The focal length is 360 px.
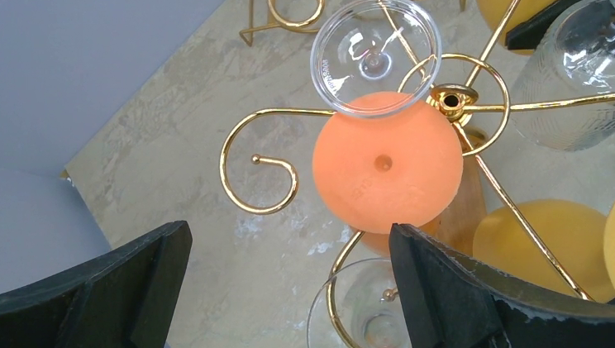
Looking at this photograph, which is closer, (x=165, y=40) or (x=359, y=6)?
(x=359, y=6)

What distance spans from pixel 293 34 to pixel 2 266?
53.8 centimetres

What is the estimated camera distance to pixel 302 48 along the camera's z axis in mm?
578

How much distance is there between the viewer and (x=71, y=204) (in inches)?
25.89

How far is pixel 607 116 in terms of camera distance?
19.3cm

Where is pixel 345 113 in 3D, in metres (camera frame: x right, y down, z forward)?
(0.020, -0.032, 0.187)

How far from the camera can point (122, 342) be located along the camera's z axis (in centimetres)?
9.3

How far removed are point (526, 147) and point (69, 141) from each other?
74.5 centimetres

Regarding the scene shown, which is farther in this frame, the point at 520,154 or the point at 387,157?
the point at 520,154

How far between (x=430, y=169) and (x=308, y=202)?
1.195ft

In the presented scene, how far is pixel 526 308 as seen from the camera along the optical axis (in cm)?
6.2

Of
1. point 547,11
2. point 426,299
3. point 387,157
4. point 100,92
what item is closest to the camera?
point 426,299

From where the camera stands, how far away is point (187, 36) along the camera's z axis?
645 millimetres

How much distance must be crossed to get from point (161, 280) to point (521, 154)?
48.2cm

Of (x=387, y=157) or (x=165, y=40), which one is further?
(x=165, y=40)

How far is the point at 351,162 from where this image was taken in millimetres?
189

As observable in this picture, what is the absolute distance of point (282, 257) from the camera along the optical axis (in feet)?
1.74

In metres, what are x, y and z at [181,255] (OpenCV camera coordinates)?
(-0.048, 0.031, 0.136)

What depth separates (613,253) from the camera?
0.471 feet

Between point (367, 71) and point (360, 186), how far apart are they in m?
0.06

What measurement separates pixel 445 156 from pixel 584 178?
1.261 feet

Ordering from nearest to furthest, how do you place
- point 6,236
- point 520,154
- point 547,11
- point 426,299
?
point 426,299, point 547,11, point 520,154, point 6,236

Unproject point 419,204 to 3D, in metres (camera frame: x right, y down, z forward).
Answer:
(0.054, 0.015, 0.174)
